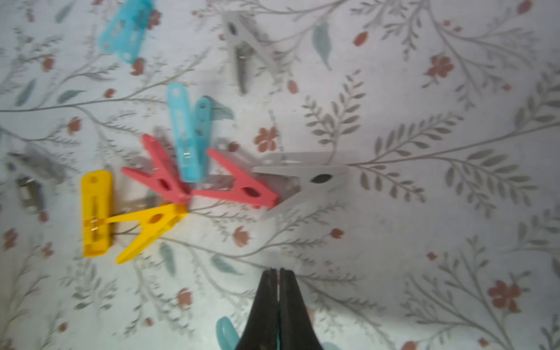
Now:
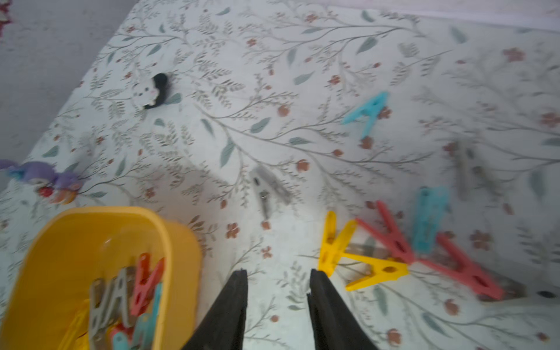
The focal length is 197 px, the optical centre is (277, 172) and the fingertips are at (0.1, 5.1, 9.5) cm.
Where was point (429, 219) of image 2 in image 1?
[183, 135]
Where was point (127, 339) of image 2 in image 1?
out of view
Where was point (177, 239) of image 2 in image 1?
out of view
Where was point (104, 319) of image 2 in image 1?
out of view
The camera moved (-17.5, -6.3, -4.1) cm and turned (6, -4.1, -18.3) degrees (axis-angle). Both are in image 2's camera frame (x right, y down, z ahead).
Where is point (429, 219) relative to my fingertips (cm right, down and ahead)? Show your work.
Same point in image 1: (183, 135)
Lens distortion: small
Without the rotation = (183, 135) rotated by (-6, 4.1, 18.3) degrees = (213, 132)
Parallax in x = 213 − 429 = -216 px
Pixels from centre = 213 − 277 = -64 px
Depth = (focal length × move right − pixels from centre × move ahead) / parallax = (197 × (-17.5) − (-64) × (-4.1)) / (-216) = (-3447.5 − 262.4) / (-216) = -3709.9 / (-216) = 17.2 cm
Right of the camera ≈ 13.4 cm
Down from the camera ≈ 3.9 cm
From the fingertips = (right, down, depth) − fingertips = (13.4, 3.9, 17.2) − (0.1, 5.1, 9.5) = (13.3, -1.2, 7.7) cm
Is that point where the fingertips would close? no
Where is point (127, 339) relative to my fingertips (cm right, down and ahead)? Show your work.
Same point in image 1: out of view, so can't triangulate
Estimated depth ≈ 19.2 cm
Right of the camera ≈ -14.7 cm
Down from the camera ≈ 15.3 cm
From the fingertips = (right, down, depth) − fingertips = (-14.7, 15.3, 19.2) − (0.1, 5.1, 9.5) = (-14.8, 10.2, 9.7) cm
Is that point where the fingertips would close? no
